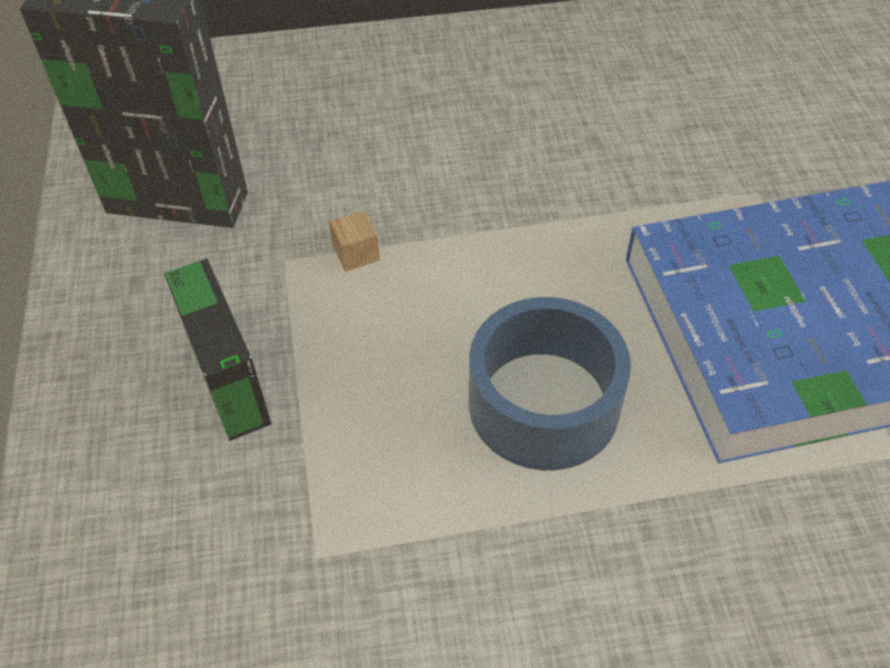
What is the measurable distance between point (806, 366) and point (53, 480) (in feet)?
1.48

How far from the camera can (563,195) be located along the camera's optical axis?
703 mm

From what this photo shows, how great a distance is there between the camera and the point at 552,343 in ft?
1.99

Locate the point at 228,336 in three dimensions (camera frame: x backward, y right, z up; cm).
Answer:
(-54.0, -12.3, -0.1)

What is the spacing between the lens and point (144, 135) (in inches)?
24.66

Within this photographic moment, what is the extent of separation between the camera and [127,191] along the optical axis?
673 millimetres

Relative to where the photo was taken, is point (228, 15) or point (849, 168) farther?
point (228, 15)

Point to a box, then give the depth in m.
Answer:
(219, 349), 0.534 m

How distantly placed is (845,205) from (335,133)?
37.8 centimetres

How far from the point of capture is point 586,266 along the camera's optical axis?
0.66 m

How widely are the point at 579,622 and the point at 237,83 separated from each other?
0.52 meters

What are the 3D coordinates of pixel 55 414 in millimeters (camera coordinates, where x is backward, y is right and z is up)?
(-593, -243, -50)

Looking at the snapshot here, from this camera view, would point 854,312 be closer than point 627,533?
No

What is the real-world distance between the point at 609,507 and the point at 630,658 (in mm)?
86

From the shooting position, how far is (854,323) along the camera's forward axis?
0.58 metres

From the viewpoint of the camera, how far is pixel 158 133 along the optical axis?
622mm

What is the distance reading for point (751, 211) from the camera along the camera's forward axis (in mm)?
642

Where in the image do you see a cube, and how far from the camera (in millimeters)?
(354, 240), 642 millimeters

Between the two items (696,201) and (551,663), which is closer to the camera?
(551,663)
